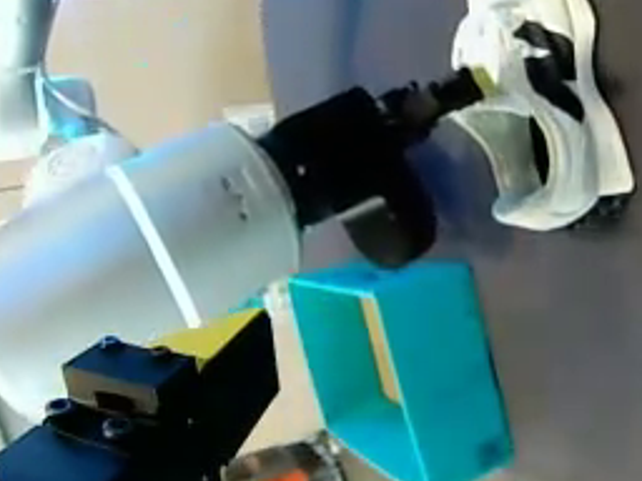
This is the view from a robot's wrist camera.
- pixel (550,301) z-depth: 54 cm
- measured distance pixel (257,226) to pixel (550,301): 40 cm
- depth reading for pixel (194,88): 228 cm
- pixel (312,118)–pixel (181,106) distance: 212 cm
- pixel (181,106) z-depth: 227 cm
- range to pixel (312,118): 31 cm
